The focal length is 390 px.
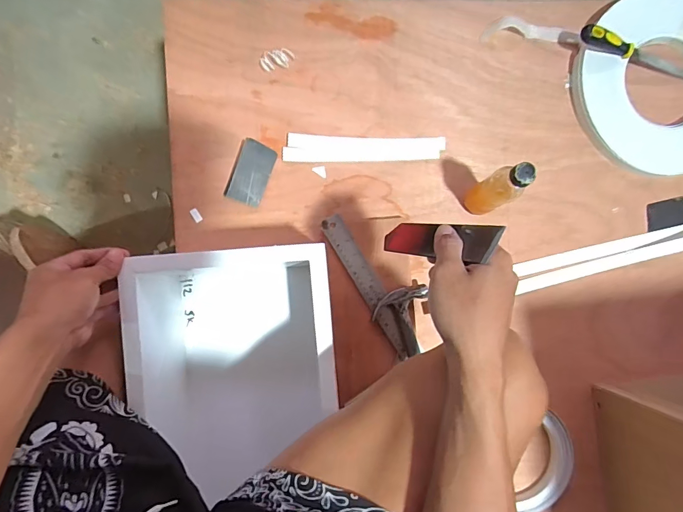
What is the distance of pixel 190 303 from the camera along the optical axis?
645 millimetres

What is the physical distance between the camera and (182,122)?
68.7 cm

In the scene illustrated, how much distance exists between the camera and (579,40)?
699mm

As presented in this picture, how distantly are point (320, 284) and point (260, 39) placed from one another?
18.26 inches

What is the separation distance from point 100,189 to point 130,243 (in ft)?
0.535

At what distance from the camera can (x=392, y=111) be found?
0.705 metres

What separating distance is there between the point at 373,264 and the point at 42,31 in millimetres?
1202

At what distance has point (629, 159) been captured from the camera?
0.684m

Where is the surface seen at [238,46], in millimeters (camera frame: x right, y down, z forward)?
(-171, -355, 701)

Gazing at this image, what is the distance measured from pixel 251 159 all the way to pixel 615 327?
709 millimetres

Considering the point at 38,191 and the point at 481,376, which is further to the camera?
the point at 38,191

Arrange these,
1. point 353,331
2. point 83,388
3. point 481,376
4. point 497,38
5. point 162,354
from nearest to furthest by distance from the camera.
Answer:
point 481,376 → point 83,388 → point 162,354 → point 353,331 → point 497,38

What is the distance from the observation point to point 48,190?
3.758 ft

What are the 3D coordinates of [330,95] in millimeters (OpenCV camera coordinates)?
(-16, -277, 700)

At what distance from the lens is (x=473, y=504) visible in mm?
269

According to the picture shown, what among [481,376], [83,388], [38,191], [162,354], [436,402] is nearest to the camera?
[481,376]

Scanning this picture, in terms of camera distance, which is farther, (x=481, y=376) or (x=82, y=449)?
(x=82, y=449)

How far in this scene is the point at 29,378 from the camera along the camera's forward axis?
0.366m

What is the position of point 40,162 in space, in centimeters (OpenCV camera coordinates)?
(-81.4, -25.0, 115.5)

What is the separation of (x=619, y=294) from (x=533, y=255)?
0.173 metres

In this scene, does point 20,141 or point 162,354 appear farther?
point 20,141

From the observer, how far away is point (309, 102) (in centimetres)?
69.4

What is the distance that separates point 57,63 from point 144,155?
338 mm
